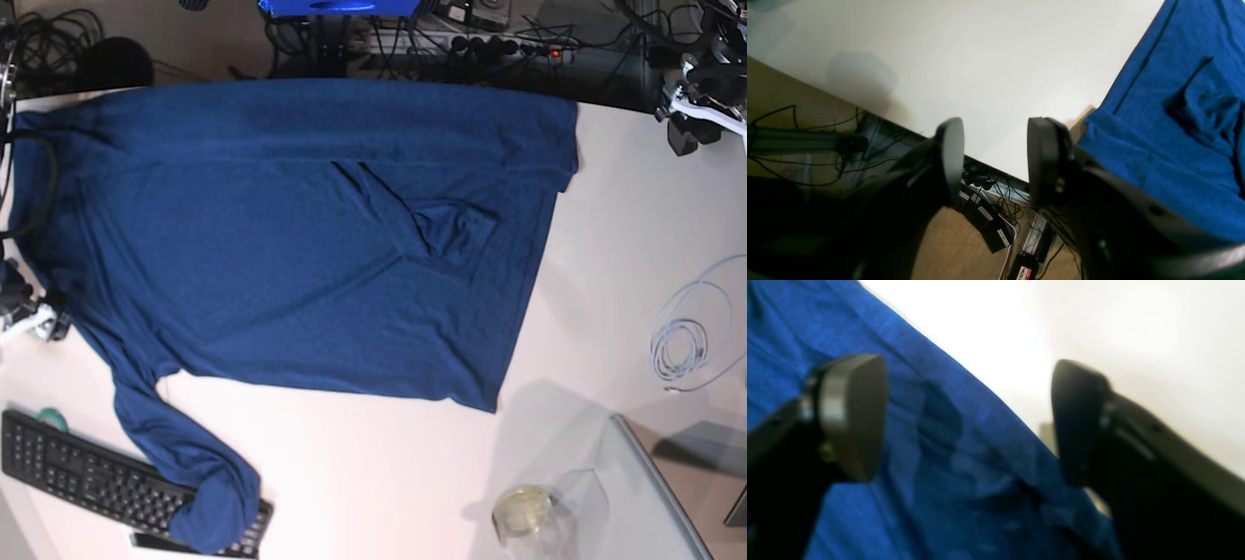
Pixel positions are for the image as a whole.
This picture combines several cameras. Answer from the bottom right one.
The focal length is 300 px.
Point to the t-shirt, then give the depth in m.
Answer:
(953, 442), 0.159 m

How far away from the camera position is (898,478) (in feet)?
0.52

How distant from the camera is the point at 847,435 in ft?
0.24

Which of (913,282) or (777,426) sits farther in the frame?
(913,282)

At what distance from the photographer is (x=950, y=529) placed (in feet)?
0.52

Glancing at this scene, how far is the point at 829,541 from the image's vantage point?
0.537 ft

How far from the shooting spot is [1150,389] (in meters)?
0.15

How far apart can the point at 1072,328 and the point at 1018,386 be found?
39 mm

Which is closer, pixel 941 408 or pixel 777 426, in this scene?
pixel 777 426

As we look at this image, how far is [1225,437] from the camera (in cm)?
15.0

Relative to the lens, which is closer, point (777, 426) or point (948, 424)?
point (777, 426)

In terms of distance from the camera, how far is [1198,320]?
0.14m

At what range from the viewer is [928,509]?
0.16 metres

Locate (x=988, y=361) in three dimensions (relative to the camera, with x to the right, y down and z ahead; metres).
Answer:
(-0.004, -0.031, 0.152)

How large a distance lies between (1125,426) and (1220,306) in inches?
4.48

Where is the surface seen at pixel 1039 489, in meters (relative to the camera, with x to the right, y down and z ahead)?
(0.021, 0.035, 0.154)

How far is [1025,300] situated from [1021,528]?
4.62 inches

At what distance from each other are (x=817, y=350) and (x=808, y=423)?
11.1 cm
